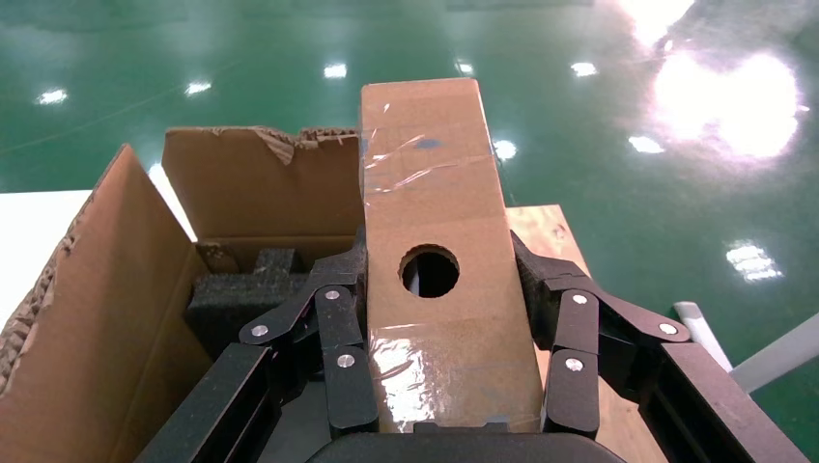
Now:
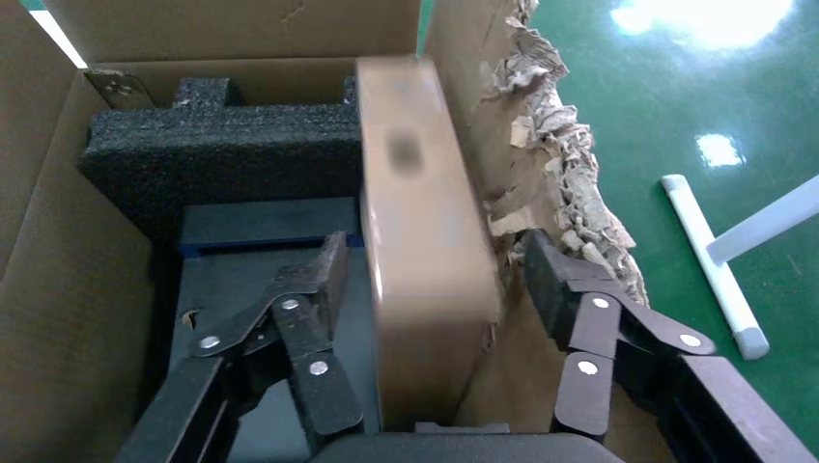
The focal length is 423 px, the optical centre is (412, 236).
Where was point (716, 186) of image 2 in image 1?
[730, 315]
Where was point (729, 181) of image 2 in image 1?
[744, 310]
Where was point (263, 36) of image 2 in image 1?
[322, 222]
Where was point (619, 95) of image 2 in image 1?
[629, 224]
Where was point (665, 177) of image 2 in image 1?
[678, 304]
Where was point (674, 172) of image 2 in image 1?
[687, 299]
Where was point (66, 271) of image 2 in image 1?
[164, 397]
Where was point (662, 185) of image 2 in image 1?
[675, 312]
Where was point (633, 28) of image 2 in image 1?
[638, 164]
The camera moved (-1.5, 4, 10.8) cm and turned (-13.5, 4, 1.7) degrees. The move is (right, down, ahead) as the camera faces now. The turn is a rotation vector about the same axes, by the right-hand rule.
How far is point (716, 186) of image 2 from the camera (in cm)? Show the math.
Same point in image 1: (730, 315)
Lens distortion: small
With the camera's turn undone = (730, 315) rotated by (13.5, -4, -1.7) degrees = (683, 205)
Parallax in x = 683 - 716 = -33 px
Pixels from centre = 683 - 412 = 271 px
Depth = (focal length × move right - pixels from centre × move ahead) / parallax = (423 × (-1.5) - 271 × 10.8) / (-33) = (-634.5 - 2926.8) / (-33) = -3561.3 / (-33) = 107.9 cm
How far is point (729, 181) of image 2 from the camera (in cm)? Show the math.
Same point in image 1: (744, 310)
Lens distortion: small
With the camera's turn undone = (744, 310) rotated by (13.5, -4, -1.7) degrees = (696, 200)
Parallax in x = 696 - 729 = -33 px
Pixels from centre = 696 - 412 = 284 px
Depth = (focal length × move right - pixels from centre × move ahead) / parallax = (423 × (-1.5) - 284 × 10.8) / (-33) = (-634.5 - 3067.2) / (-33) = -3701.7 / (-33) = 112.2 cm
